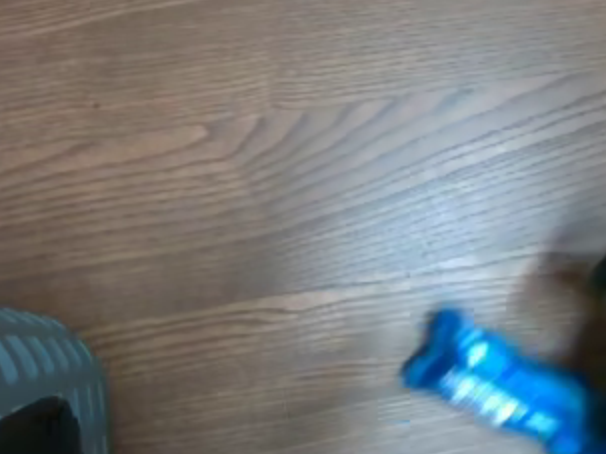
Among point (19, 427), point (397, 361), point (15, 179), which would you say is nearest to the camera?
point (19, 427)

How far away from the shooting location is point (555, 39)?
1.490 ft

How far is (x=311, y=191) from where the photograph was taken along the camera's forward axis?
454mm

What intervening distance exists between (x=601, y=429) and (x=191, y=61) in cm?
36.8

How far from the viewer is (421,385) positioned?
425mm

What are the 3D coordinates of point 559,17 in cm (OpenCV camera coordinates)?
(19.0, -15.7, 45.6)

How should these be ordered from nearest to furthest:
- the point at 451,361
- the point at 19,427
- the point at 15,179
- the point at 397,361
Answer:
the point at 19,427, the point at 451,361, the point at 397,361, the point at 15,179

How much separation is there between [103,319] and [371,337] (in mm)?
176

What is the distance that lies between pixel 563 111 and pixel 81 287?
0.354 meters

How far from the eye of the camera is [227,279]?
0.452 metres

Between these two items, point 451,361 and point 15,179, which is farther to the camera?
point 15,179

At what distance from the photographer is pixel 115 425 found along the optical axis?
17.60 inches

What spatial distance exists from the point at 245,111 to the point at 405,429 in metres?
0.243

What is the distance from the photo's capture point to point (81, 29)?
477 mm

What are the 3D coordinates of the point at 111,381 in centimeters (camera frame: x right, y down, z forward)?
(-12.2, 9.9, 45.0)

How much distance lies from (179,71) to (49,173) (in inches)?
4.33

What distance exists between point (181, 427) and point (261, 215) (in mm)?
147

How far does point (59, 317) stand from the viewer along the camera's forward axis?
457 mm

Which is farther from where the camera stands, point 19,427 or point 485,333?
point 485,333

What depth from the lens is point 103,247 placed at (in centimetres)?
46.0

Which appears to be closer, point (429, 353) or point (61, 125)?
point (429, 353)

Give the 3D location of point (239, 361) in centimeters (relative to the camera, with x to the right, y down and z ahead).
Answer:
(-4.0, 8.8, 44.6)

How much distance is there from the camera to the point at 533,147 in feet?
1.466
